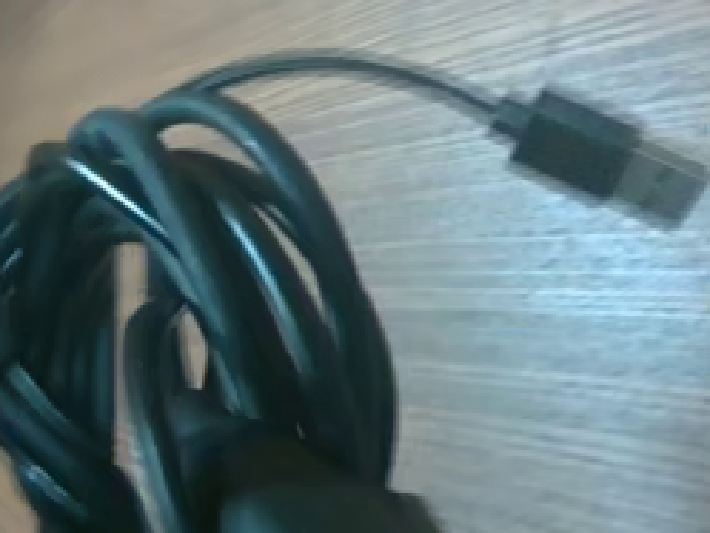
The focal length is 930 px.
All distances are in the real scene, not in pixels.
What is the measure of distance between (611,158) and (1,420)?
0.150 metres

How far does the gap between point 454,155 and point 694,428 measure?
10.3cm

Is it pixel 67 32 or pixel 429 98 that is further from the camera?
pixel 67 32

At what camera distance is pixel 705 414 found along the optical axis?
19.3 cm

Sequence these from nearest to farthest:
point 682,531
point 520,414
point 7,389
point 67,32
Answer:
point 7,389
point 682,531
point 520,414
point 67,32

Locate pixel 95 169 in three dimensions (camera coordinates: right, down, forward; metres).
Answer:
(-0.036, -0.014, 0.127)

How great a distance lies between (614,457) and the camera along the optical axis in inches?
8.18

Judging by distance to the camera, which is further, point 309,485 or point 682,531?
point 682,531

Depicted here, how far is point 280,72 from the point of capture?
341 mm

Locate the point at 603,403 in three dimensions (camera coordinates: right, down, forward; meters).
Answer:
(0.056, 0.030, 0.212)

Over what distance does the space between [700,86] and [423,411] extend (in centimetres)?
11.0

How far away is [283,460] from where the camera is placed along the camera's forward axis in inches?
3.71

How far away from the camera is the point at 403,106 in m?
0.284

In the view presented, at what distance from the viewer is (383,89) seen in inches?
11.52

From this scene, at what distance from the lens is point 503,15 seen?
257mm

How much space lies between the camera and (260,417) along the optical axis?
0.104 meters

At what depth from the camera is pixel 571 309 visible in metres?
0.223

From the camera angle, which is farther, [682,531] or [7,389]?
[682,531]

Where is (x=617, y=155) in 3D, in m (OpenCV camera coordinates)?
(0.062, -0.027, 0.220)

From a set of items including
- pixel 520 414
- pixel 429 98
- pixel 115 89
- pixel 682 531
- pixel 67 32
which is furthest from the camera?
pixel 67 32

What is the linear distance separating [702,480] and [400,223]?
0.116 metres

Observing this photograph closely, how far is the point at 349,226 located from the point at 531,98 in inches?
3.05

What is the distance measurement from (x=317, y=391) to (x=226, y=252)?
0.020m
